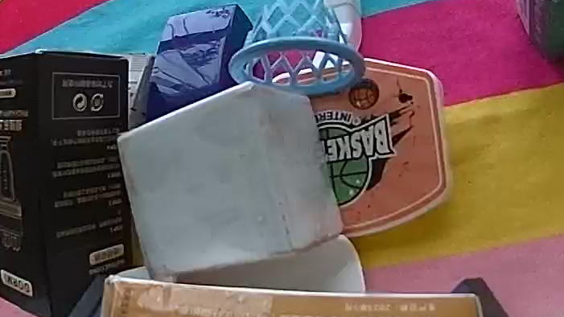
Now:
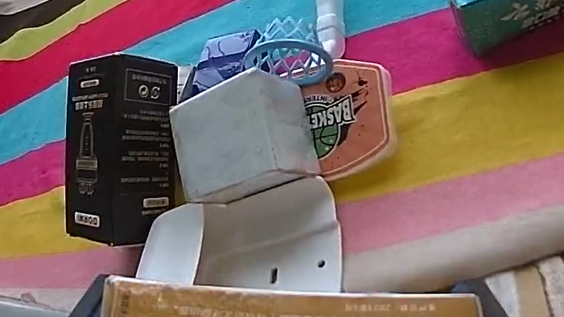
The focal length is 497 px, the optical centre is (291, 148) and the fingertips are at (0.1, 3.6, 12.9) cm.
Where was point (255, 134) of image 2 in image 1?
[253, 189]
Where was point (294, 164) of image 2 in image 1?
[312, 231]
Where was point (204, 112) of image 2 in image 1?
[171, 148]
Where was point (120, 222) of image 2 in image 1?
[59, 291]
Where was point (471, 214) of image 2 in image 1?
[557, 296]
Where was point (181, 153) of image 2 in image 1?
[138, 205]
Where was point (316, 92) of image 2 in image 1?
[334, 106]
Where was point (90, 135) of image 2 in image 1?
[9, 169]
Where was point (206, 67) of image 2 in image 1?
[168, 49]
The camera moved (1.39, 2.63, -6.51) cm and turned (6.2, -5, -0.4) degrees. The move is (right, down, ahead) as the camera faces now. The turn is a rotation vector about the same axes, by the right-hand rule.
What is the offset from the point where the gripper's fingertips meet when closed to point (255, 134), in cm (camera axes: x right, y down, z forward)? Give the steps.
Same point in image 1: (253, 189)
Lens distortion: small
Without the rotation = (253, 189) rotated by (-6.2, 5, 0.4) degrees = (296, 244)
Disparity in y = 244 - 134 = 110 px
Pixels from centre = 244 - 148 = 96 px
Depth = (focal length × move down - pixels from centre × move ahead) / disparity = (497 × 2.63 - 96 × (-6.51)) / 110 = (1307.11 - (-624.96)) / 110 = 1932.07 / 110 = 17.6 cm
Right of the camera = (x - centre x) × depth / focal length = (255 - 291) × 17.6 / 497 = -1.3 cm
Down from the camera = (y - centre y) × depth / focal length = (134 - 148) × 17.6 / 497 = -0.5 cm
From the fingertips = (right, down, depth) - fingertips = (-1.3, -0.5, 17.6) - (0.1, 3.6, 12.9) = (-1.4, -4.1, 4.7) cm
Would closing now pinch that exact spot? no
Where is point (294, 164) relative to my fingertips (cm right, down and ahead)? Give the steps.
Same point in image 1: (312, 231)
Lens distortion: small
Without the rotation = (312, 231) rotated by (-6.2, 5, 0.4) degrees = (356, 289)
Disparity in y = 289 - 164 = 125 px
Pixels from centre = 289 - 148 = 141 px
Depth = (focal length × move down - pixels from centre × move ahead) / disparity = (497 × 2.63 - 141 × (-6.51)) / 125 = (1307.11 - (-917.91)) / 125 = 2225.02 / 125 = 17.8 cm
Right of the camera = (x - centre x) × depth / focal length = (294 - 291) × 17.8 / 497 = 0.1 cm
Down from the camera = (y - centre y) × depth / focal length = (164 - 148) × 17.8 / 497 = 0.6 cm
From the fingertips = (right, down, depth) - fingertips = (0.1, 0.6, 17.8) - (0.1, 3.6, 12.9) = (0.0, -3.0, 4.9) cm
Would closing now pinch that exact spot? no
